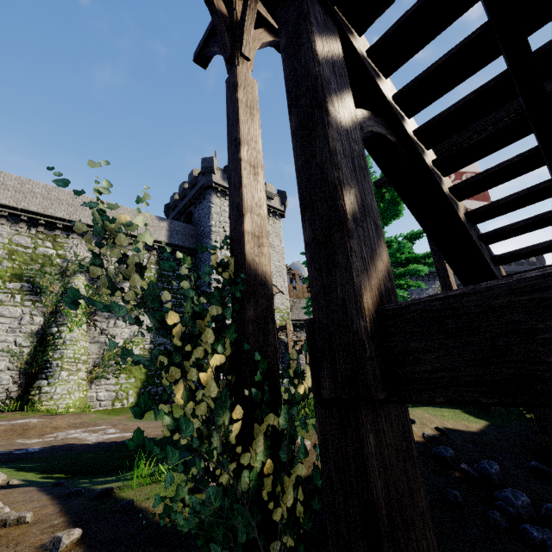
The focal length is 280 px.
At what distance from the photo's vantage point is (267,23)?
4352 mm

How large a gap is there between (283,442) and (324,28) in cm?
296

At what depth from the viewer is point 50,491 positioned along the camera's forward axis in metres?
4.24

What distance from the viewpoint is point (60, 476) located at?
6852 mm

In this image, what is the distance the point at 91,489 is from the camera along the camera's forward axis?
4137 millimetres

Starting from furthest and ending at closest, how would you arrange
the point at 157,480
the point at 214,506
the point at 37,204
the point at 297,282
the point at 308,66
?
the point at 297,282 > the point at 37,204 > the point at 157,480 > the point at 308,66 > the point at 214,506

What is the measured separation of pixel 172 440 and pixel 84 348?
13383 mm

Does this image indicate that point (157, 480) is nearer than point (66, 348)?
Yes

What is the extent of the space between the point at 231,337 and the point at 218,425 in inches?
22.2

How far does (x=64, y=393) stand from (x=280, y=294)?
1960cm

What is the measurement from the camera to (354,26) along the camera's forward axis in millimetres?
2266

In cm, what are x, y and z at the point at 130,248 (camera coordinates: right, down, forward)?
(-1252, -234, 2378)

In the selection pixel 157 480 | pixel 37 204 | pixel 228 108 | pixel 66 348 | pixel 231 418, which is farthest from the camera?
pixel 37 204

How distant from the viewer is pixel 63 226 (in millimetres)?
21078

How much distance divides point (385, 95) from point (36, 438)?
16438 mm

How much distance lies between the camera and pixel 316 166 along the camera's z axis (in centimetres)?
151

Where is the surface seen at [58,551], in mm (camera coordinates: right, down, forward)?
(-1909, 2416, 2420)

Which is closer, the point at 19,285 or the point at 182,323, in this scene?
the point at 182,323

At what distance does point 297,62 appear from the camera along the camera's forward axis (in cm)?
180

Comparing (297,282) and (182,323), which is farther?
(297,282)

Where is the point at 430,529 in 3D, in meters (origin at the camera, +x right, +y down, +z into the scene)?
(0.67, 1.10, 1.19)

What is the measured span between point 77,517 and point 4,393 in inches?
788

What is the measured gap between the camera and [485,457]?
3.90 metres
